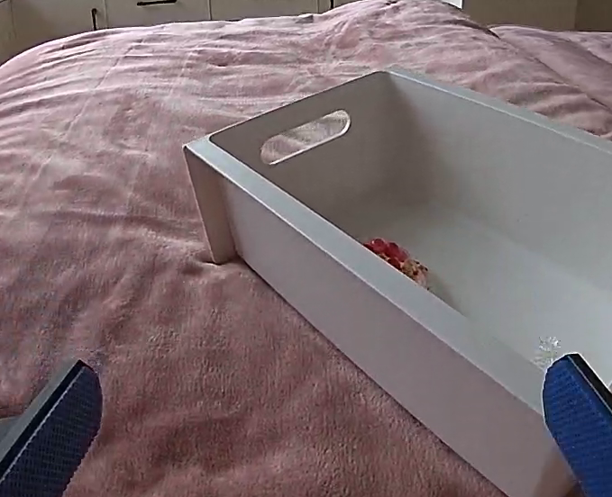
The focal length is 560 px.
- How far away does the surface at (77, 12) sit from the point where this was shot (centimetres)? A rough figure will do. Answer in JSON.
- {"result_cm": 163}
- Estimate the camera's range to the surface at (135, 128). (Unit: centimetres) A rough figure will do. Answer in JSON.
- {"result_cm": 57}
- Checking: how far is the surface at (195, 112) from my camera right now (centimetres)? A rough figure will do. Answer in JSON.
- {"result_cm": 58}
